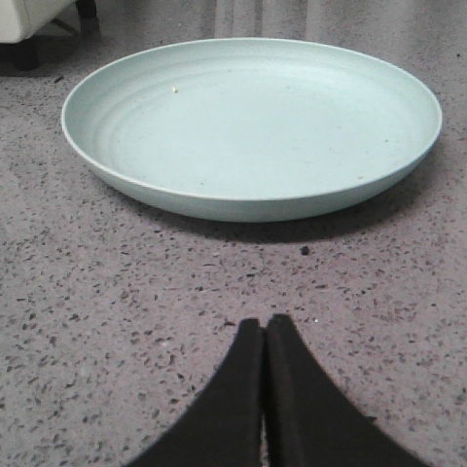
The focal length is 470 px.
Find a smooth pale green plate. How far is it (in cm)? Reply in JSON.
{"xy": [251, 127], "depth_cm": 28.6}
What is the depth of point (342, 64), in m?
0.331
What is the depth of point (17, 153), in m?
0.265
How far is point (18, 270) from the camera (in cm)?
19.2
